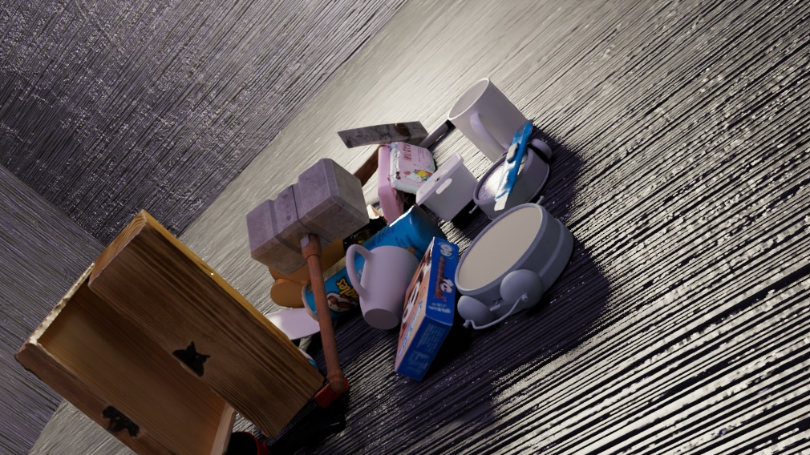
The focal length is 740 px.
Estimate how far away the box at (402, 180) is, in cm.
118.5
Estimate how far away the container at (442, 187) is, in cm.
98.9
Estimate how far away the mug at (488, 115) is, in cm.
99.3
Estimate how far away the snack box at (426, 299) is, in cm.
81.3
